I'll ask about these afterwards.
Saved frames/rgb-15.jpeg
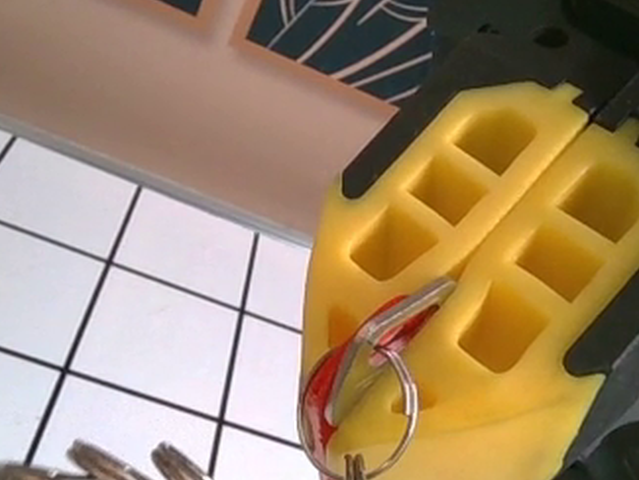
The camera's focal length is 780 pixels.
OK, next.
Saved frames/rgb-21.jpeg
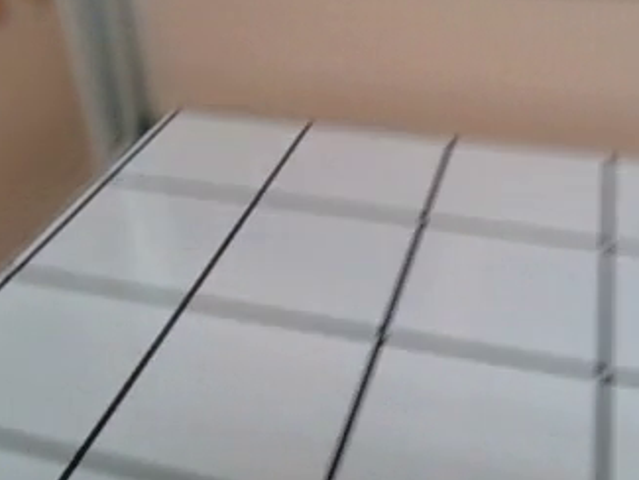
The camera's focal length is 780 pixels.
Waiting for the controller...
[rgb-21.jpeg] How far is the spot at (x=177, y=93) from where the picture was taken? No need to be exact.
585 millimetres
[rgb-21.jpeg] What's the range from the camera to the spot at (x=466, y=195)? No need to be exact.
457 millimetres
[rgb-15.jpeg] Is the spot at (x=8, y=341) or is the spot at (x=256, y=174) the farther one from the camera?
the spot at (x=256, y=174)
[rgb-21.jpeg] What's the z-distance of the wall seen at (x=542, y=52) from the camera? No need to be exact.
489 millimetres
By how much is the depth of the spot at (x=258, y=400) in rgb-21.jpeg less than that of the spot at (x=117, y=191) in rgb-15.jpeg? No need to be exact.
274 millimetres
